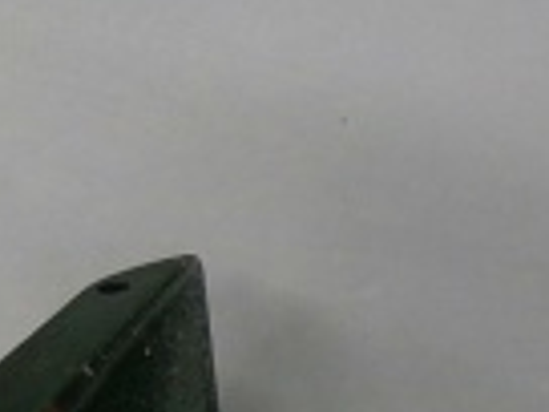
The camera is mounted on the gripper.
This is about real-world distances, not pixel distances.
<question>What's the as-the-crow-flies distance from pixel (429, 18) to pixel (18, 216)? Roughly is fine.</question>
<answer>~0.06 m.</answer>
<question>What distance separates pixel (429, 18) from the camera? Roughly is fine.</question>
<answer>~0.13 m.</answer>
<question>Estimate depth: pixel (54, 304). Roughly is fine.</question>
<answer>~0.12 m.</answer>
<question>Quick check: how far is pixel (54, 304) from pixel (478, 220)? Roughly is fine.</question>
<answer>~0.05 m.</answer>
